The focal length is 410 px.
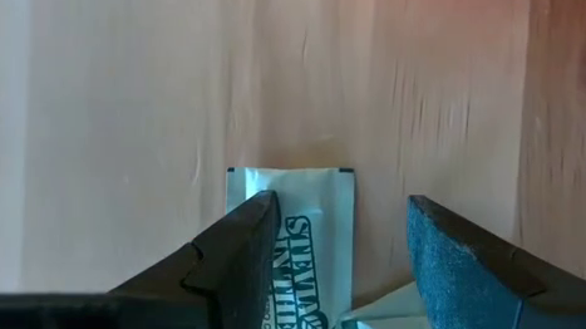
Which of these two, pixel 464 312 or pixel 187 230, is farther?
pixel 187 230

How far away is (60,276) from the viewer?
9.9cm

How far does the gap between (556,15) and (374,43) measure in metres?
0.04

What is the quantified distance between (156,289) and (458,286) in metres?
0.06

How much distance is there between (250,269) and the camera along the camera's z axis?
0.257ft

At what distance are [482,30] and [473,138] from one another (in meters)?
0.03

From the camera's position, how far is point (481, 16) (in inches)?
3.68

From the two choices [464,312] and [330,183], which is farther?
[330,183]

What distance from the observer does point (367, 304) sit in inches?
4.02

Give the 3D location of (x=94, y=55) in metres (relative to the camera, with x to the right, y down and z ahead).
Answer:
(-0.045, -0.025, 0.093)

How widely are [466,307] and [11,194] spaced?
0.10 meters

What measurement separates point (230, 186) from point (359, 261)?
1.44 inches

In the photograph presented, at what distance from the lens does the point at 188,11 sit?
92 millimetres

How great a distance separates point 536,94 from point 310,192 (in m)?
0.06

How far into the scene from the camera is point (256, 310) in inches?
3.38

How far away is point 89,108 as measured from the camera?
9.5cm

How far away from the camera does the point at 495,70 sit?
0.312 ft

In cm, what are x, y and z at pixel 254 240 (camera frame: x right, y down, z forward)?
(-0.8, 1.5, 8.1)

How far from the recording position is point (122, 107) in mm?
95

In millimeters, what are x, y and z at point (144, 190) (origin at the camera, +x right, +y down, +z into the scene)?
(-35, 6, 97)
